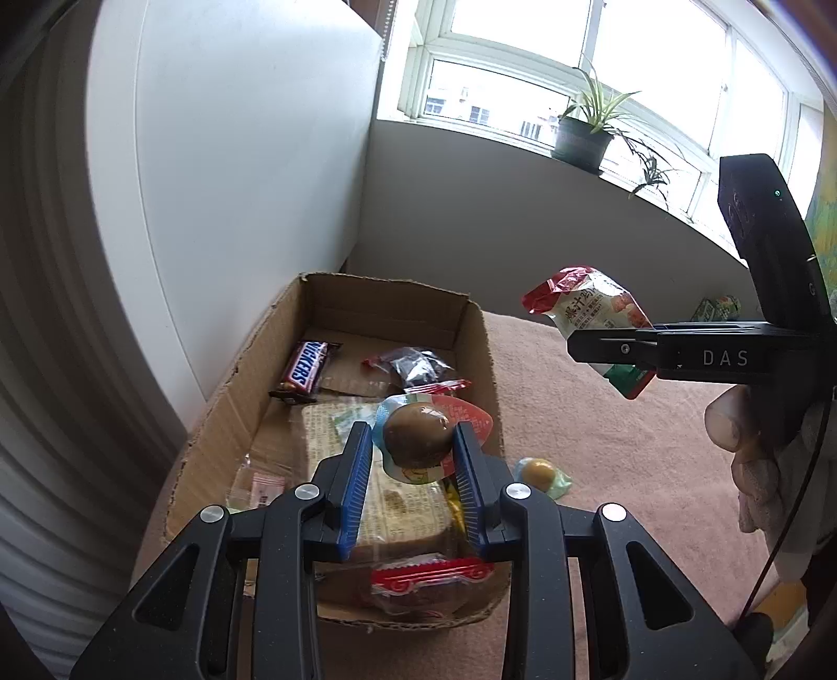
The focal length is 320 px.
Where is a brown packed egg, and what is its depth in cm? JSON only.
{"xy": [417, 430], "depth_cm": 11.2}
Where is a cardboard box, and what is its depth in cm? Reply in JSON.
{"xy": [370, 315], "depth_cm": 30.4}
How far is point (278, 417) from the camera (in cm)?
22.9
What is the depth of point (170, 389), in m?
0.18
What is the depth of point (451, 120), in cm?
114.6
